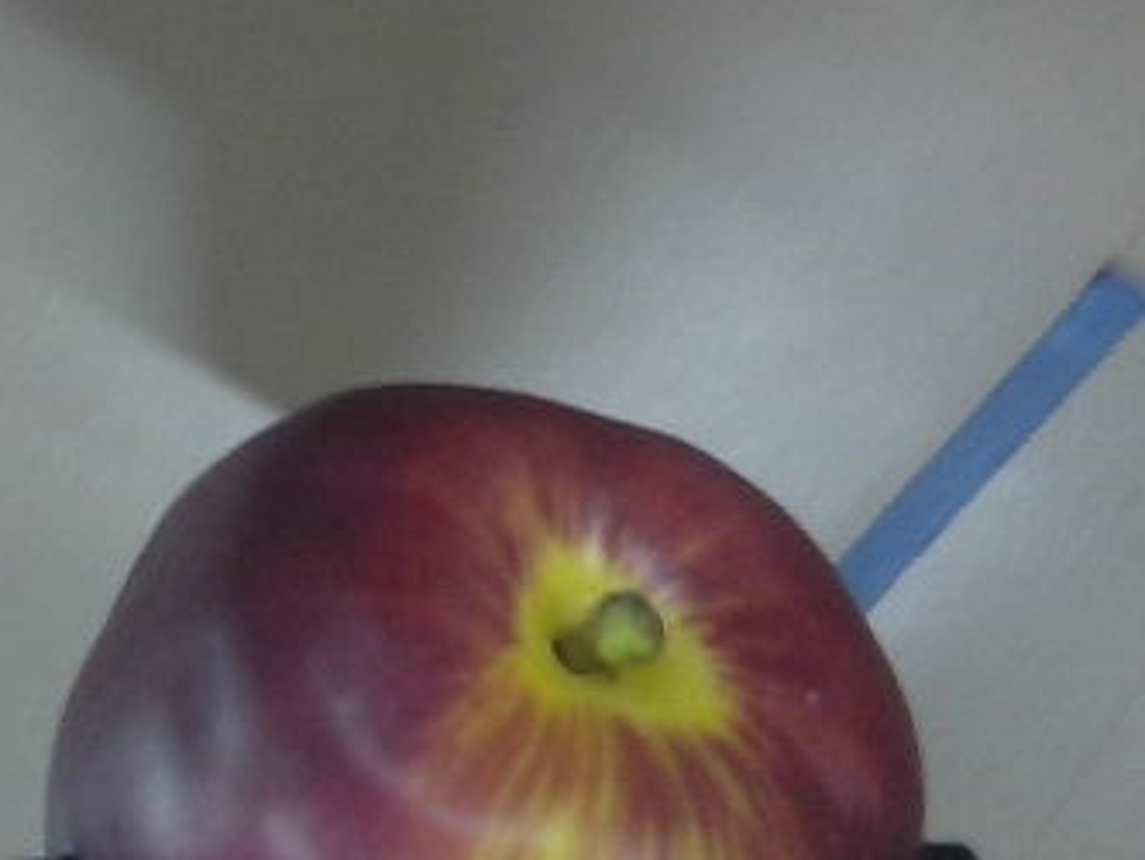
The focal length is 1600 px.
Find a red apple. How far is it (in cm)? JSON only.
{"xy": [486, 768], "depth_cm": 13.1}
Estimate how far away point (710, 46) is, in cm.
22.1
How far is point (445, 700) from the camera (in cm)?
13.4
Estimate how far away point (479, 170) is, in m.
0.228
